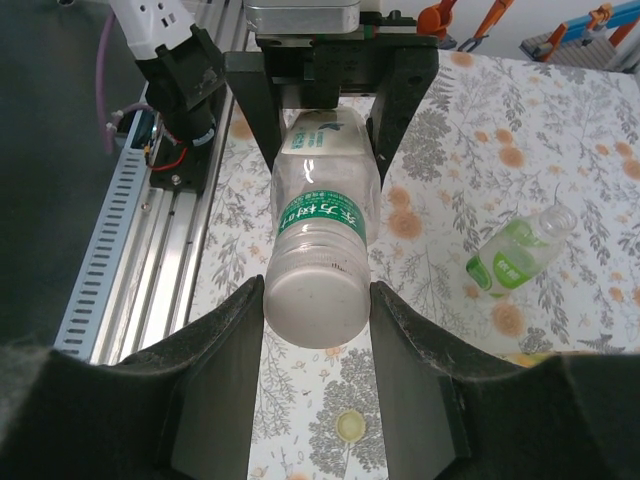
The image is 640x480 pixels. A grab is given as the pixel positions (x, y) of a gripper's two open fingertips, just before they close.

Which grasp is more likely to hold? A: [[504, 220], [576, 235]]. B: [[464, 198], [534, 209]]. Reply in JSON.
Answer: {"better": "A", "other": "finger_hits_object"}

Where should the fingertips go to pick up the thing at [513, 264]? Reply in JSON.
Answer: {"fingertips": [[509, 206], [582, 256]]}

